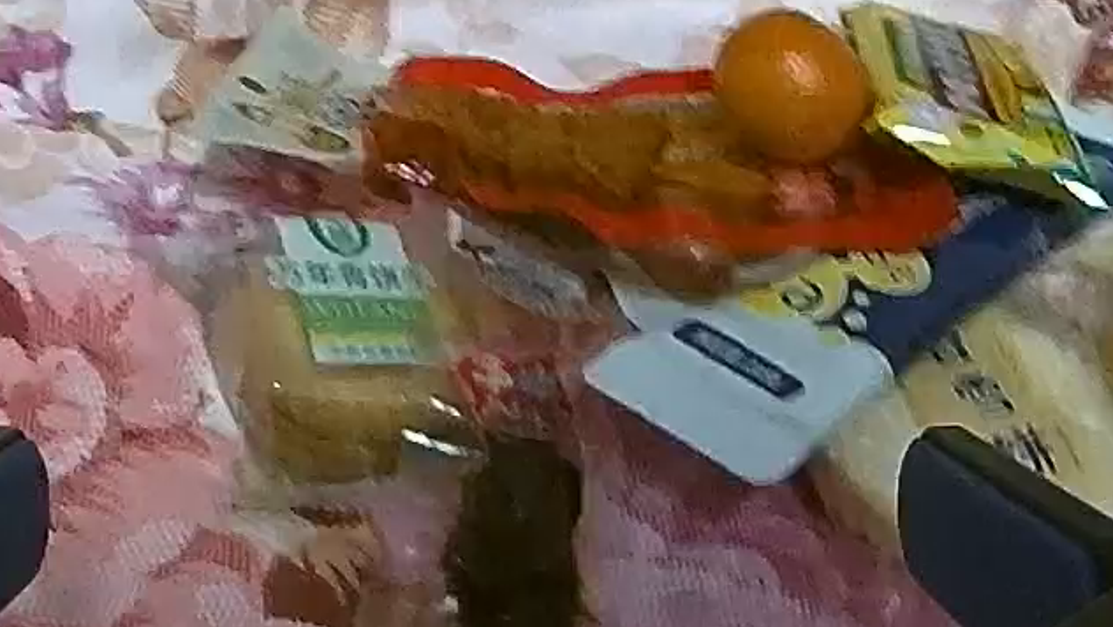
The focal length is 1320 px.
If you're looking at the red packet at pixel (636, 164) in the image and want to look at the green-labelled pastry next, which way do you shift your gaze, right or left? Left.
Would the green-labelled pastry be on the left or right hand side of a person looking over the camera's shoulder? Left.
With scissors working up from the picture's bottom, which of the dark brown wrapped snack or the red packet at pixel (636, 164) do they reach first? The dark brown wrapped snack.
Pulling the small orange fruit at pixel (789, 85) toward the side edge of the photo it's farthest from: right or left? Left.
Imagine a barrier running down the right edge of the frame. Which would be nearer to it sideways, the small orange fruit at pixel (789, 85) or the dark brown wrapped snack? The small orange fruit.
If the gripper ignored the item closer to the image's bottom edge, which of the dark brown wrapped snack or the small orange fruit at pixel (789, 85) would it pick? The small orange fruit.
